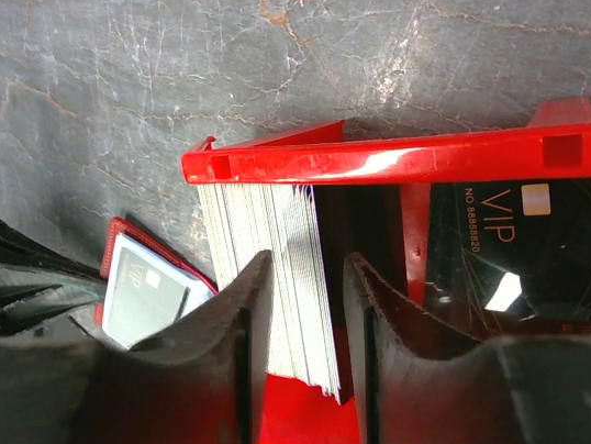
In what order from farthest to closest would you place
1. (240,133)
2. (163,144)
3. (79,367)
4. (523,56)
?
(163,144) > (240,133) > (523,56) > (79,367)

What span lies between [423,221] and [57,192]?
0.280 m

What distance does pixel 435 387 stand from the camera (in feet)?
0.161

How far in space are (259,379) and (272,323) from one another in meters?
0.050

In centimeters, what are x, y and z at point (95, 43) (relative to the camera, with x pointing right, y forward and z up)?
(-12.0, 25.7, 10.7)

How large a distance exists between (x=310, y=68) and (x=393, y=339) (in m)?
0.145

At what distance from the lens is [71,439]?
3.6 centimetres

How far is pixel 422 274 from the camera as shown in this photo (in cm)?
17.9

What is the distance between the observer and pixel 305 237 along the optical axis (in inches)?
5.84

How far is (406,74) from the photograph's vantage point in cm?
16.9

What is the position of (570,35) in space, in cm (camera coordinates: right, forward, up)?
(9.2, 13.7, 6.2)

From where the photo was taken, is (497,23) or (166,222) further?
(166,222)

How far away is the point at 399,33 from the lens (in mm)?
165

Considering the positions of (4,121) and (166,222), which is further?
(4,121)

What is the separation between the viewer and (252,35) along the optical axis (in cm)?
20.0

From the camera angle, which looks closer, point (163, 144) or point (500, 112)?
point (500, 112)

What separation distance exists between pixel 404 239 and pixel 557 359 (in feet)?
0.487

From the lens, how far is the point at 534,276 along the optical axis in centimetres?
15.4

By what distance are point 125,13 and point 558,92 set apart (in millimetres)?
219

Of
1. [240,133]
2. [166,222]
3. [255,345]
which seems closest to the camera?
[255,345]

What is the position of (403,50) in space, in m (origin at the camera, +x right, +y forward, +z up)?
(0.043, 0.166, 0.068)

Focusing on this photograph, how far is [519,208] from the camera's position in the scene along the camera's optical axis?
0.150 m

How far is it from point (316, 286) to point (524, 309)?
80 millimetres
